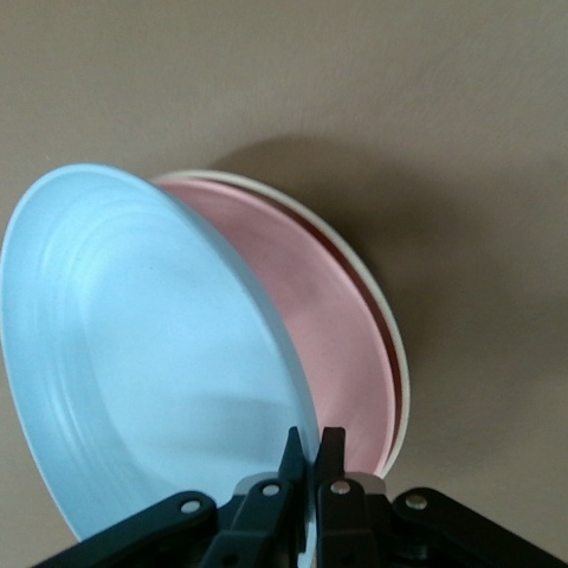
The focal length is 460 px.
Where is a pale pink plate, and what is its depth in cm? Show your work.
Location: (322, 333)
Opposite edges: (226, 173), (403, 438)
Span in pixels = √((403 − 226)² + (438 − 173)²) = 319 px
Physical span ≈ 14.4 cm
Distance = focal length × physical span / span in pixels = 460 × 14.4 / 319 = 20.8 cm
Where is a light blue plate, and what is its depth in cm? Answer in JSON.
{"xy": [133, 343], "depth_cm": 21.4}
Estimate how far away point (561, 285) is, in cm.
19.0
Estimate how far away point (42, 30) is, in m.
0.25
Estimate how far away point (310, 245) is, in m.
0.20
